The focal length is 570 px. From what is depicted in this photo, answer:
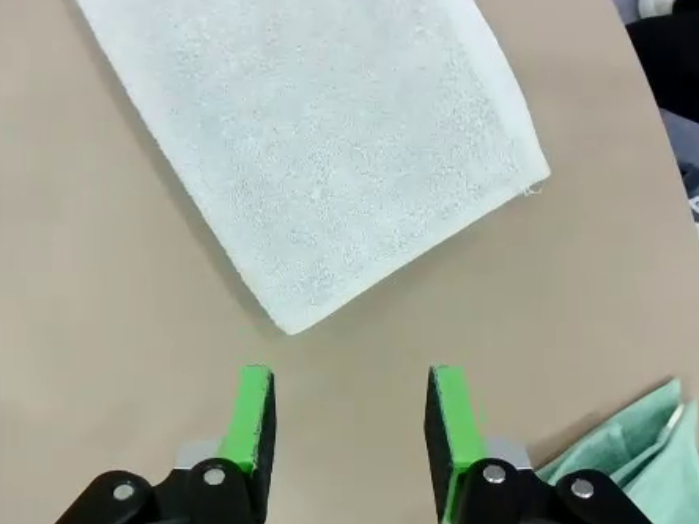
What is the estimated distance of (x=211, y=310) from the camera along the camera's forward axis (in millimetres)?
295

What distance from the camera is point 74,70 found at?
0.843ft

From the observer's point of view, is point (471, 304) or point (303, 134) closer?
point (303, 134)

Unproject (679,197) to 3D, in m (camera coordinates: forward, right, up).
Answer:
(0.322, 0.211, 0.041)

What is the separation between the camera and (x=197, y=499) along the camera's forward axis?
3.83 inches

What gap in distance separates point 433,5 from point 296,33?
0.240 feet

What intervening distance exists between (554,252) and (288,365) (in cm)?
16.4

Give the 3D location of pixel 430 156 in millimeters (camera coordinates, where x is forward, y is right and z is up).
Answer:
(293, 42, 55)

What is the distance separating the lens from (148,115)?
26.7 cm

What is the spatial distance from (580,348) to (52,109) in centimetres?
33.3

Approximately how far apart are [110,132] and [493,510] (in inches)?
9.95

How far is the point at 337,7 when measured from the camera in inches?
10.58

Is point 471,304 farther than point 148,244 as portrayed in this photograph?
Yes

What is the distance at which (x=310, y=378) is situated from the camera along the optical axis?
312mm

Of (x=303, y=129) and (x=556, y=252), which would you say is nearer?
(x=303, y=129)

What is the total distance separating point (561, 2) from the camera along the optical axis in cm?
28.4

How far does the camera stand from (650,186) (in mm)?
317
